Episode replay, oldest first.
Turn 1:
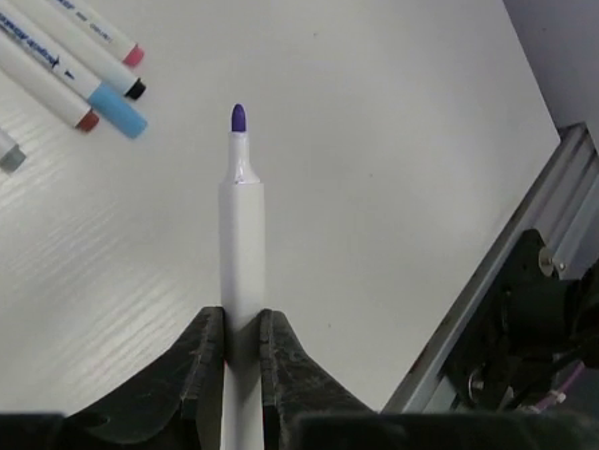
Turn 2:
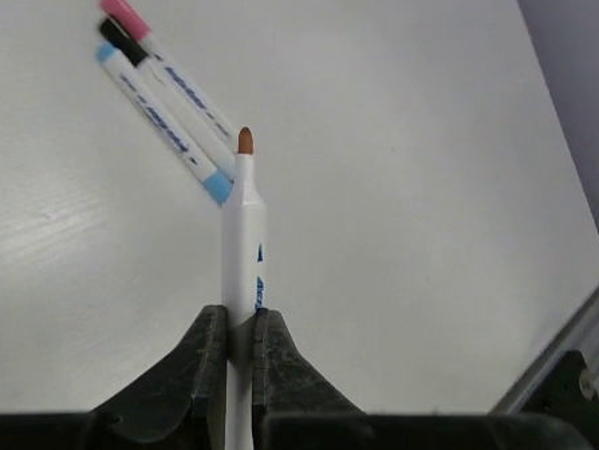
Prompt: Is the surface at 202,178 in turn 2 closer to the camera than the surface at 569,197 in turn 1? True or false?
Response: True.

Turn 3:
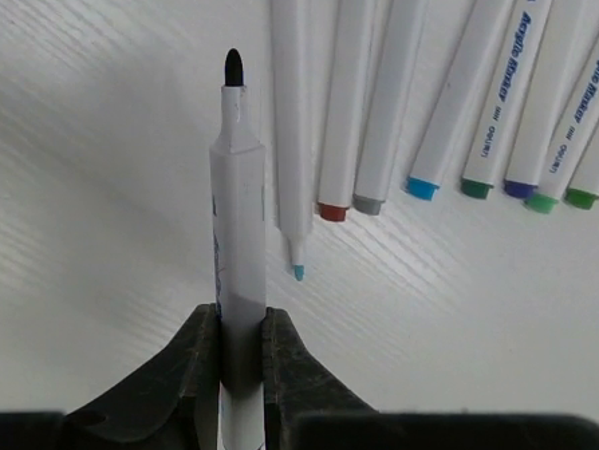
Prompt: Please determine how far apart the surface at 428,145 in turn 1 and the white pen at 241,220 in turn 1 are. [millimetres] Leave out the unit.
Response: 345

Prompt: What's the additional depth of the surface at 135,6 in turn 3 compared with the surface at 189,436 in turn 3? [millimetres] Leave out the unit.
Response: 93

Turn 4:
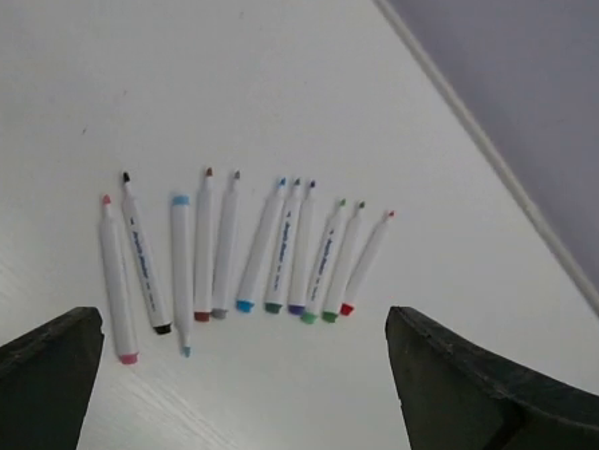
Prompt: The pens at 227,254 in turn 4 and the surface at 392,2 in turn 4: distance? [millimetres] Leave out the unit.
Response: 317

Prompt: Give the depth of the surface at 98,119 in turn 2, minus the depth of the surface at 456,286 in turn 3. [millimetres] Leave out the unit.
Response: 45

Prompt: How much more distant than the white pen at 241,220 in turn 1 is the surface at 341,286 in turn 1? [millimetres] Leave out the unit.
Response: 226

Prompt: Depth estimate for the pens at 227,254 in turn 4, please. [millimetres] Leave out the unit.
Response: 380

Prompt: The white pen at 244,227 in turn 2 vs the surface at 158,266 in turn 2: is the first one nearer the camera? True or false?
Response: True.

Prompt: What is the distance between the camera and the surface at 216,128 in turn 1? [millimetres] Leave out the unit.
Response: 312

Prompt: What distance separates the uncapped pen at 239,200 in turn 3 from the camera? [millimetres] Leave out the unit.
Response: 119

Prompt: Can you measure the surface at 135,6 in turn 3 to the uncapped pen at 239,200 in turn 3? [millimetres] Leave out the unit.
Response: 92

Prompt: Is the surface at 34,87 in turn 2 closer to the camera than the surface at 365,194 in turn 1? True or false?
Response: True.

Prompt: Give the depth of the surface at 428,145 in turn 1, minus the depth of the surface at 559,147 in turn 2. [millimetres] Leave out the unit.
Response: -166

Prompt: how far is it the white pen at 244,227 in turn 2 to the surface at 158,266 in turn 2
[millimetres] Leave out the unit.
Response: 171

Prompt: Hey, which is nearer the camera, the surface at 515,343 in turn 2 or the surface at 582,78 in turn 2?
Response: surface at 515,343 in turn 2

